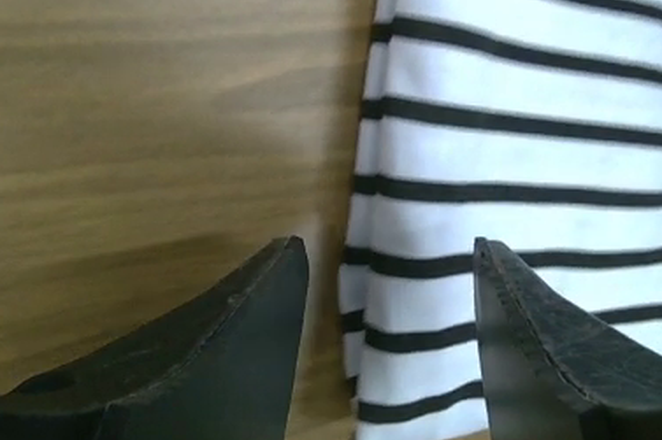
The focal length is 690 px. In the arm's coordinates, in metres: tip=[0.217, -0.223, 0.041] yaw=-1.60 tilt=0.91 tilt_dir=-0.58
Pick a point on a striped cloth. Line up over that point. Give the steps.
Striped cloth: at (604, 81)
Where the gripper would land: (329, 229)
Gap right in the image ≈ 0.083 m
Gap up in the image ≈ 0.036 m
Image right, in the arm's axes = (cos(yaw), sin(yaw)) = (cos(-1.60), sin(-1.60)) = (-0.029, -1.000)
Image up, in the arm's axes = (-sin(yaw), cos(yaw)) = (1.000, -0.029)
Move = gap right × image right + gap up × image up = 0.083 × (-0.029, -1.000) + 0.036 × (1.000, -0.029) = (0.034, -0.084) m
Target = tip + move = (0.217, -0.223) + (0.034, -0.084) = (0.251, -0.307) m
Length of the move = √(0.034² + (-0.084)²) = 0.091 m
Lined up to begin with (within 0.02 m)? 0.091 ≥ 0.02, so no
